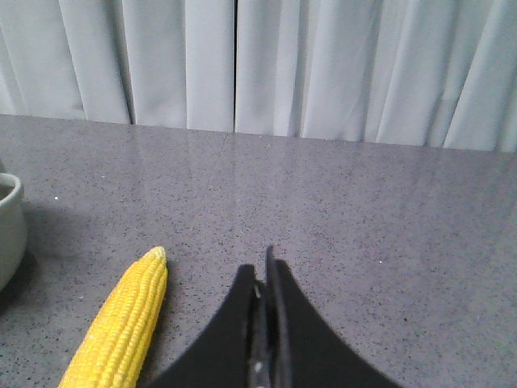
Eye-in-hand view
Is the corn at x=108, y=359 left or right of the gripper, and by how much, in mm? 111 left
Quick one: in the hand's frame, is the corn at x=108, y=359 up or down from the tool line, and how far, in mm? 149 down
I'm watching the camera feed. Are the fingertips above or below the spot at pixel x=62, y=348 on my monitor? above
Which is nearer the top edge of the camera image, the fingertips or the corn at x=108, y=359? the fingertips
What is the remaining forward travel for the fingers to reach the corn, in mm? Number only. 129
